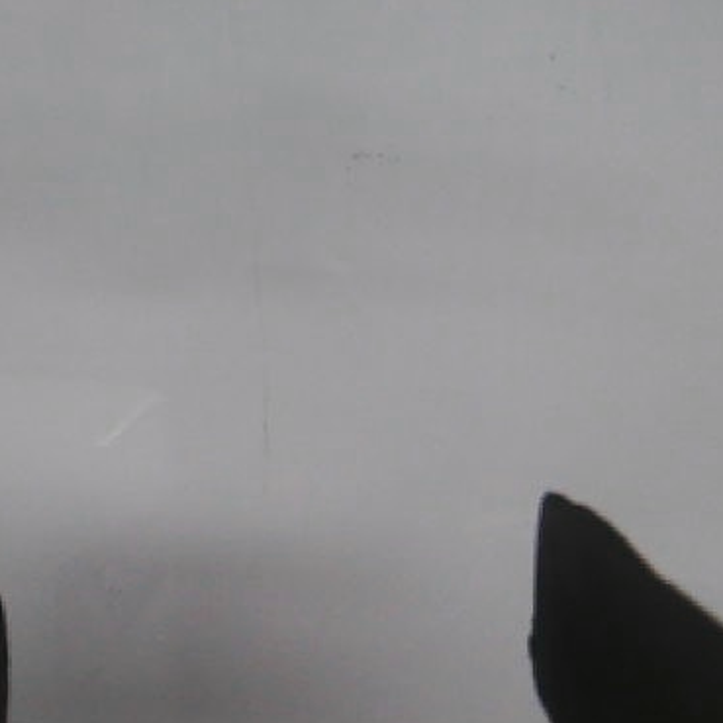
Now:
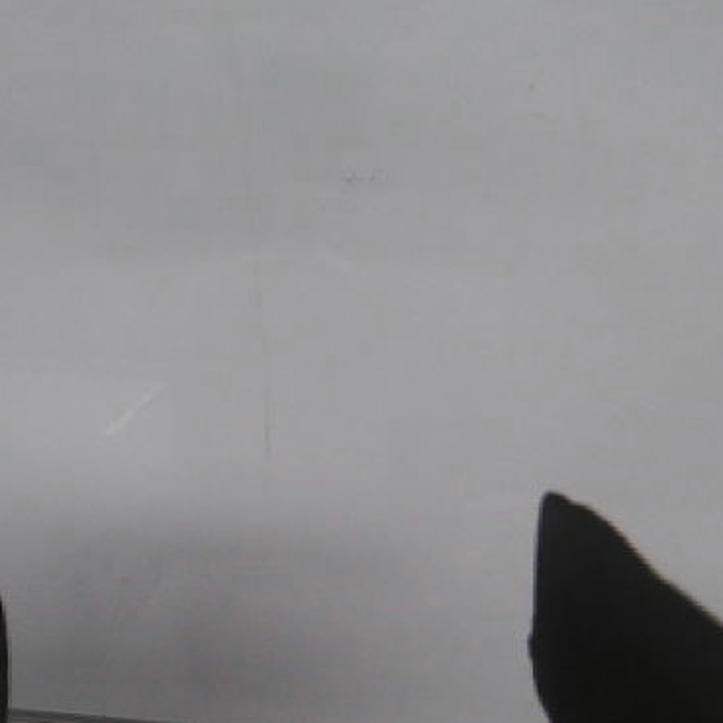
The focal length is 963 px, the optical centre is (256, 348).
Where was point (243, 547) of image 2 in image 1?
[240, 562]
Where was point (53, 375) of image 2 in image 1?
[44, 383]
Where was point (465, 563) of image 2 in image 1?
[468, 578]
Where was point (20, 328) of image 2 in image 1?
[9, 334]
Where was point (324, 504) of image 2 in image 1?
[322, 517]
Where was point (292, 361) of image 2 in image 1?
[289, 369]
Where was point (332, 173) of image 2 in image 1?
[328, 174]
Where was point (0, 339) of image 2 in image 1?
out of view
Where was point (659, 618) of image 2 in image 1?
on the gripper
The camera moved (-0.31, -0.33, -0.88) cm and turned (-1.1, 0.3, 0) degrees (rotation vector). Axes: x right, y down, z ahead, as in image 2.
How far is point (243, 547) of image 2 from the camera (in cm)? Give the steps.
In image 1: (240, 562)
Lens distortion: small
Without the rotation = (240, 562) rotated by (1.1, -0.3, 0) degrees = (235, 543)
Shift in x = 235 - 243 = -8 px, too small to triangulate
Depth by eye ≈ 36.0 cm
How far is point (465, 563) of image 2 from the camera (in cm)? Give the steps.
In image 1: (468, 578)
Lens distortion: small
Without the rotation = (468, 578) rotated by (1.1, -0.3, 0) degrees = (462, 558)
Shift in y = 558 - 563 = -5 px, too small to triangulate
Depth by eye ≈ 35.8 cm
